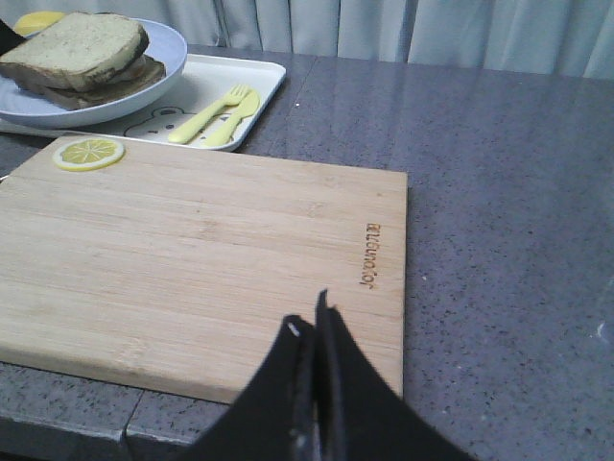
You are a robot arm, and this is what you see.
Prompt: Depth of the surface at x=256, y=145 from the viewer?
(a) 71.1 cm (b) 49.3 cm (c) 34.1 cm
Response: b

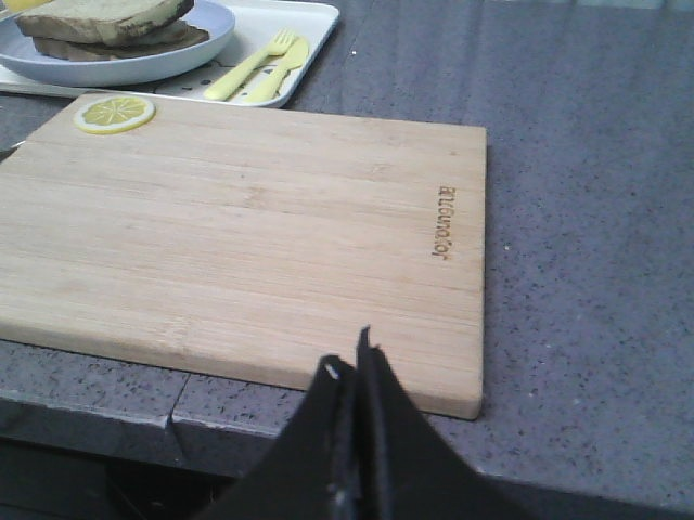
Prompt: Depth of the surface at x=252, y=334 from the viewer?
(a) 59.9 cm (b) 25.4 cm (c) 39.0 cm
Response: b

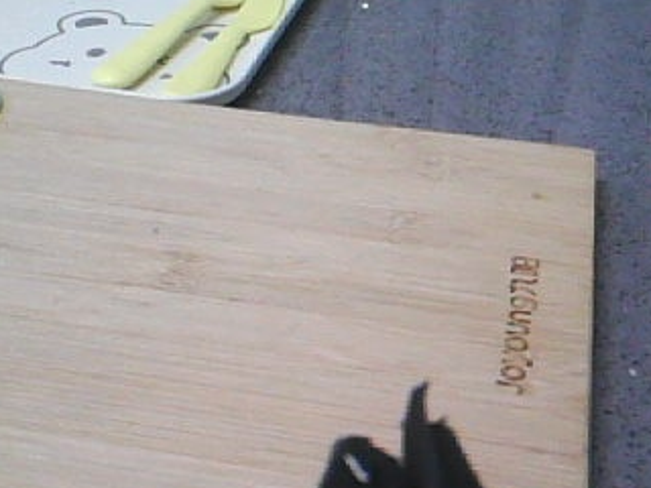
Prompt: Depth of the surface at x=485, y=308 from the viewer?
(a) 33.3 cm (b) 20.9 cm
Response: a

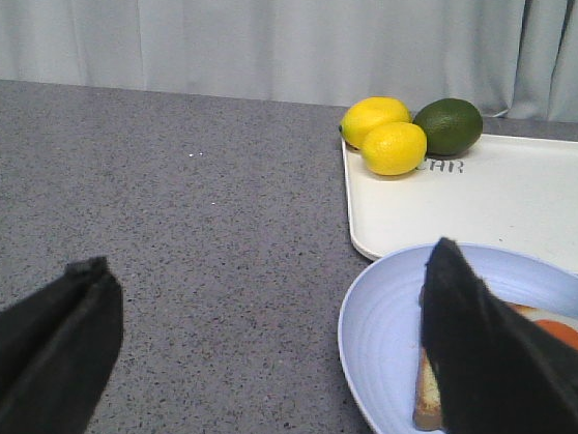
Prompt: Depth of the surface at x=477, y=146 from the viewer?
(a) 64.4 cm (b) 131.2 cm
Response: a

